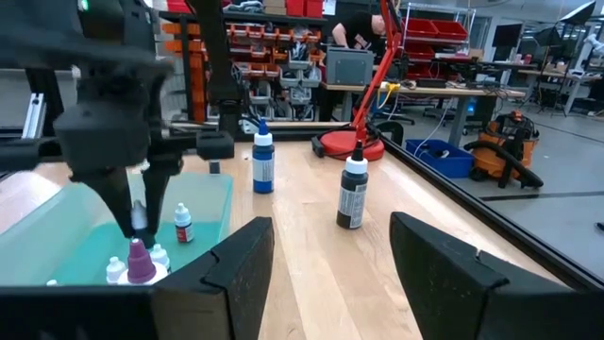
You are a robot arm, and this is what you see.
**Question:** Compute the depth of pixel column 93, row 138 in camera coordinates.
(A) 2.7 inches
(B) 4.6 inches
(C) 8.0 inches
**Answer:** C

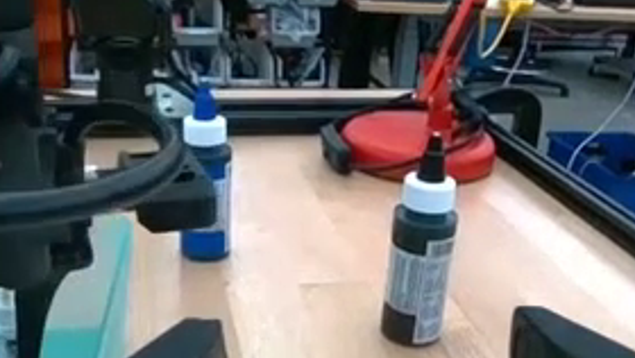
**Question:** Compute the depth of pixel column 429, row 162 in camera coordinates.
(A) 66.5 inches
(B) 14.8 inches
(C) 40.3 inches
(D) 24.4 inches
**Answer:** B

